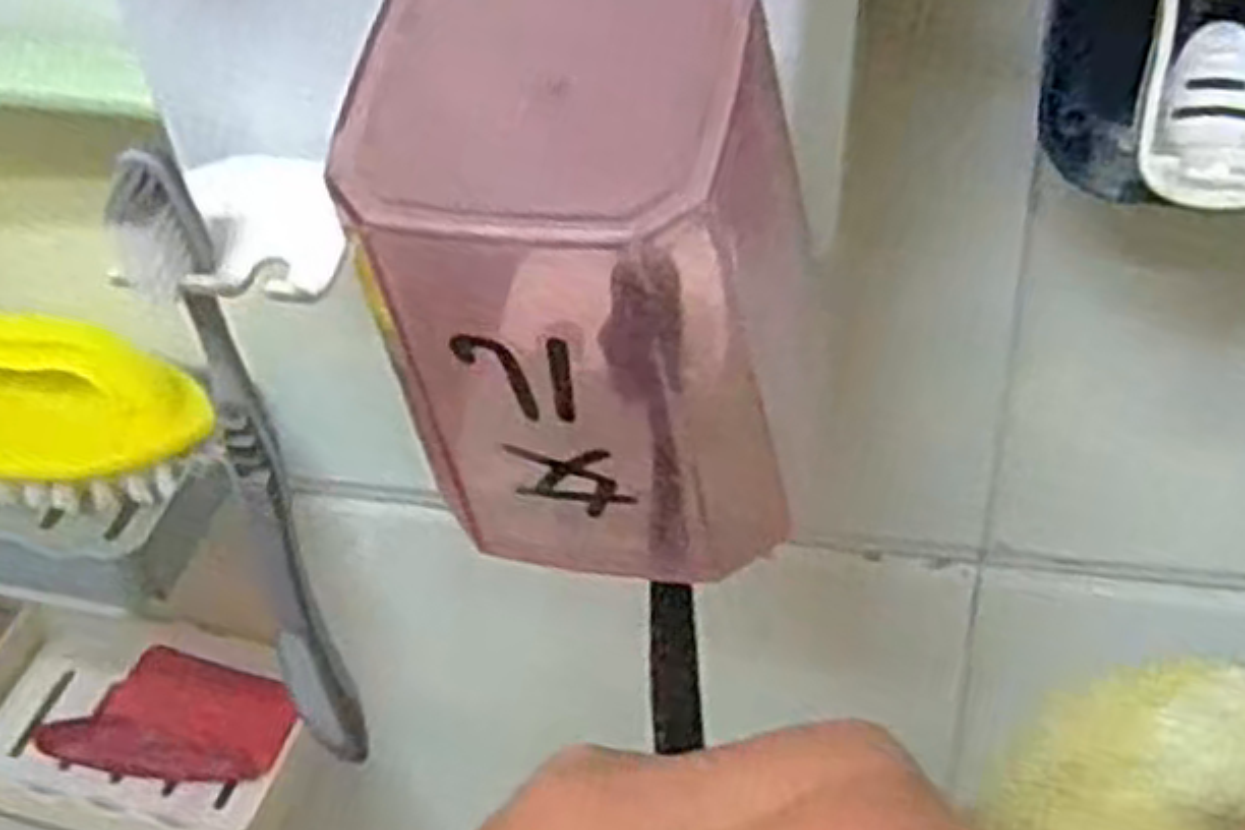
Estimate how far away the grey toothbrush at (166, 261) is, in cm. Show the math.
Edges: (136, 146), (328, 750)
True span across the line of sight ~ 13.5 cm
Span in the image = sqrt((328 - 136)**2 + (750 - 146)**2) = 634 px
Focal length ~ 1450 px
Distance = focal length * true span / span in the image = 1450 * 13.5 / 634 = 30.9 cm
